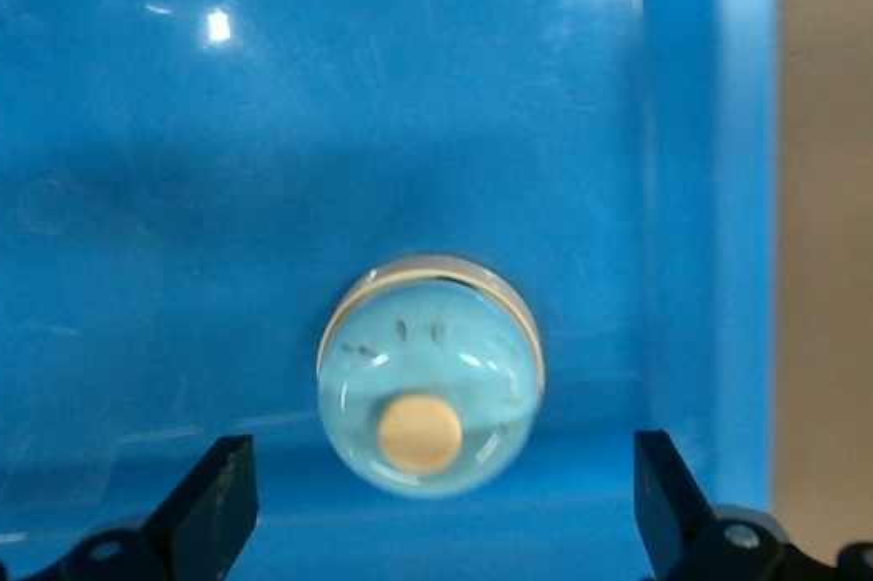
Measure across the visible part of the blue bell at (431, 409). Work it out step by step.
Actual span: about 6.4 cm
Opposite edges: (431, 255), (431, 496)
Apparent span = 496 - 255 = 241 px
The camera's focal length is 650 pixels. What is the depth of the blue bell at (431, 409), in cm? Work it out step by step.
Depth = focal length * actual span / apparent span = 650 * 6.4 / 241 = 17.3 cm
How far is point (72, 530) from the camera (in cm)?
21.0
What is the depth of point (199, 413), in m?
0.202
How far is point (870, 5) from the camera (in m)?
0.177
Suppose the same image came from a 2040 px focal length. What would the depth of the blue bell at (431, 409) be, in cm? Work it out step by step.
Depth = focal length * actual span / apparent span = 2040 * 6.4 / 241 = 54.2 cm
